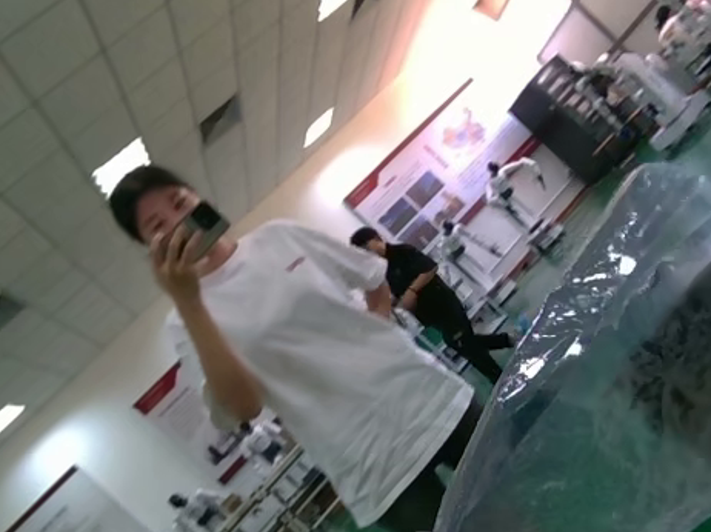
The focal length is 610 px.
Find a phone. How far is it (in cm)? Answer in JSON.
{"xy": [205, 219], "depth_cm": 114.8}
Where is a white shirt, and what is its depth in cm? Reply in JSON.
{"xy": [370, 403], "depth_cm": 129.1}
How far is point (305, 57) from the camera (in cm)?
659.9
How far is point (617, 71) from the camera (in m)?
6.324
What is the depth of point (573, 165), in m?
9.069
